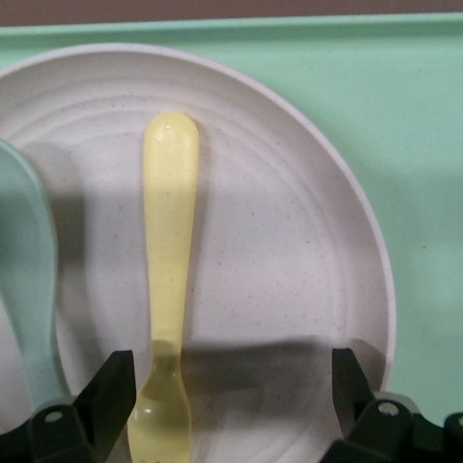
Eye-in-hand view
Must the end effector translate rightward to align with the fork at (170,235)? nope
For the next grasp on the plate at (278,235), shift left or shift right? right
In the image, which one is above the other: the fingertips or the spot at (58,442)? the fingertips
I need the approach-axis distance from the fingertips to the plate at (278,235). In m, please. 0.007
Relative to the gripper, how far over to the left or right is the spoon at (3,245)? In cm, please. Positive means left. 8.6
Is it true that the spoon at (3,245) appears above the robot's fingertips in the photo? yep
